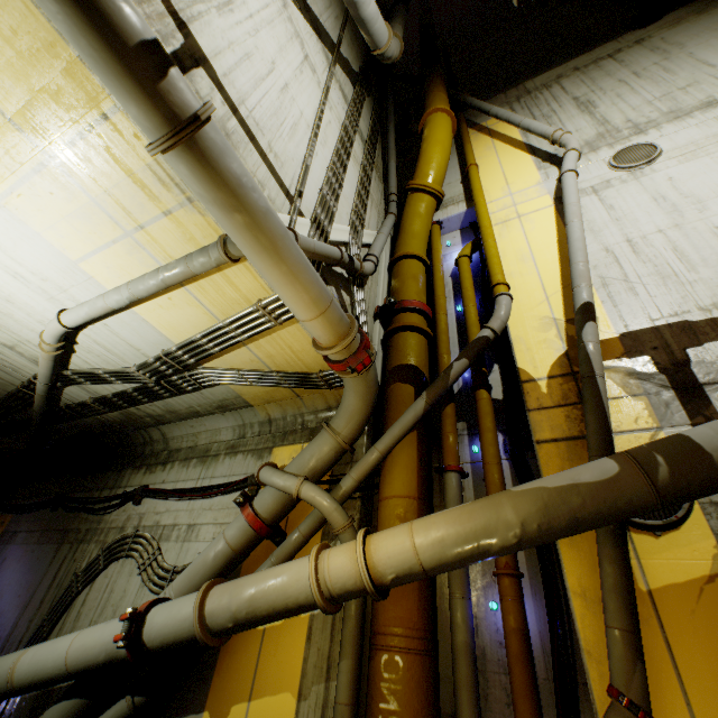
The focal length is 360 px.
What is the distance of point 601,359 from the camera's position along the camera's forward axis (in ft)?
14.4

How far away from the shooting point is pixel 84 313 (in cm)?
480

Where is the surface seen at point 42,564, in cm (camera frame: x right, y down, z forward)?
(-659, 428, 746)

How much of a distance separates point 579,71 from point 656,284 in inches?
348

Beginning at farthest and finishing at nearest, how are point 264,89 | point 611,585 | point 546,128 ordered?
1. point 546,128
2. point 264,89
3. point 611,585

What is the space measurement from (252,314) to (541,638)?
493 centimetres

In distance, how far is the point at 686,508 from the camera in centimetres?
348

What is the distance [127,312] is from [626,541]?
21.3 ft

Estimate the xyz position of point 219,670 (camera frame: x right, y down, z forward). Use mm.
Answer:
(-1787, 3984, 4594)

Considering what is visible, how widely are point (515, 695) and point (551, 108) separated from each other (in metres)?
12.2

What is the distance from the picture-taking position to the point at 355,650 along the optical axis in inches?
153

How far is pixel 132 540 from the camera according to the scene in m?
6.60

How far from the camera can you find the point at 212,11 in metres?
4.23

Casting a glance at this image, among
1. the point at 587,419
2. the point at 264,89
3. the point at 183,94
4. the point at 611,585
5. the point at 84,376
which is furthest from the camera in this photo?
the point at 84,376

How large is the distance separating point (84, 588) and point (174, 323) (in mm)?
5329

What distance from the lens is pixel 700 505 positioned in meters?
3.52

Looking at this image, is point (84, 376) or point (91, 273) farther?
point (84, 376)

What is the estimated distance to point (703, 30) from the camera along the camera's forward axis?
28.0ft

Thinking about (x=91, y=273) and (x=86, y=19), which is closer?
(x=86, y=19)

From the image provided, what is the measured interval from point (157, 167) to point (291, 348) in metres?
2.73

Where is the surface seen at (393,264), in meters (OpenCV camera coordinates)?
(0.76, -2.11, 7.99)

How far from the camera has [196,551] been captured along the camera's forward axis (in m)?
5.90

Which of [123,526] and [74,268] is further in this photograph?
[123,526]
